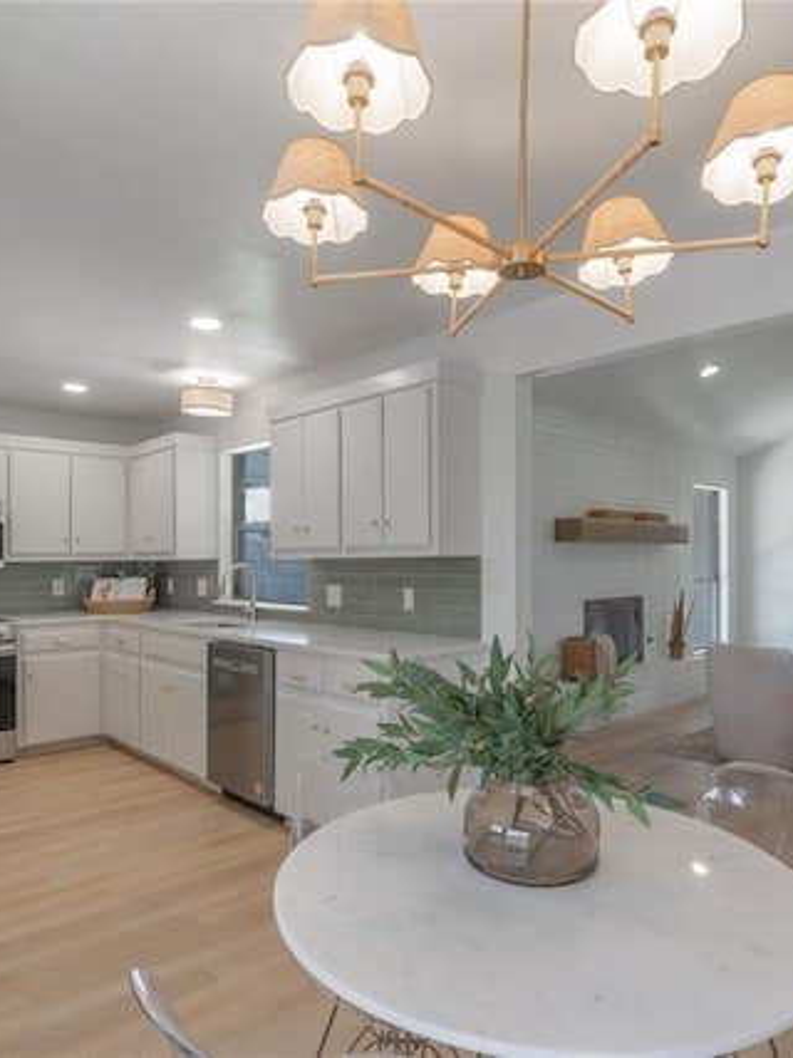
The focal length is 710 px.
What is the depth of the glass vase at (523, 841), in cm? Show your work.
Opposite edges: (462, 832), (600, 832)
Real span ≈ 25.1 cm
Apparent span = 600 - 462 = 138 px
Depth = focal length × real span / apparent span = 710 × 25.1 / 138 = 129.1 cm
